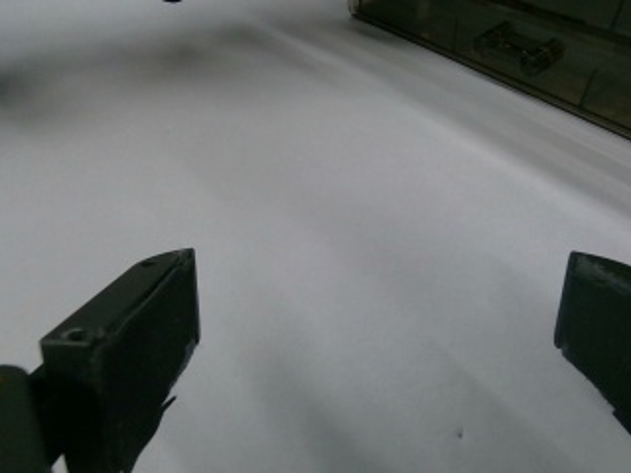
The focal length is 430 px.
viewer distance to the spot at pixel [622, 284]: 7.0 centimeters
point-to-point distance the spot at pixel [133, 434]–the spot at pixel [200, 225]: 11.2 centimeters
measured depth of the spot at pixel [152, 227]: 17.7 centimeters
nearest pick (the spot at pixel [586, 235], the spot at pixel [231, 180]): The spot at pixel [586, 235]
real distance the spot at pixel [622, 284] to the spot at pixel [586, 235]: 8.6 centimeters
